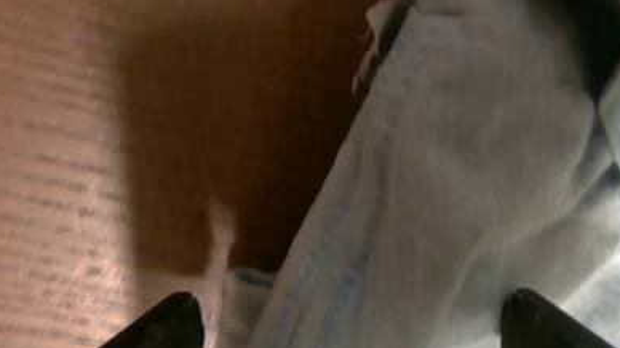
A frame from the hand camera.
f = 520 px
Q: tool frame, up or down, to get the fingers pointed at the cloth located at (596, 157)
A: Move up.
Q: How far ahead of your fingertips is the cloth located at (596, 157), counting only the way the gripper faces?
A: Still 1.3 cm.
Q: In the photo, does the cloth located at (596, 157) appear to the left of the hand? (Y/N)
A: N
